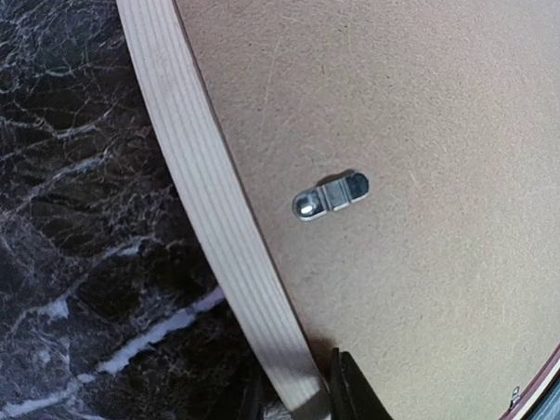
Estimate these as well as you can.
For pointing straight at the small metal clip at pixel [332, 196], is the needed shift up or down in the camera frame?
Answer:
Up
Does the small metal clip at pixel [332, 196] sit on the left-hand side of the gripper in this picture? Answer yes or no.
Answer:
No
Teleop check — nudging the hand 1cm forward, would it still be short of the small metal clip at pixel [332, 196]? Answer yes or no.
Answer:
Yes
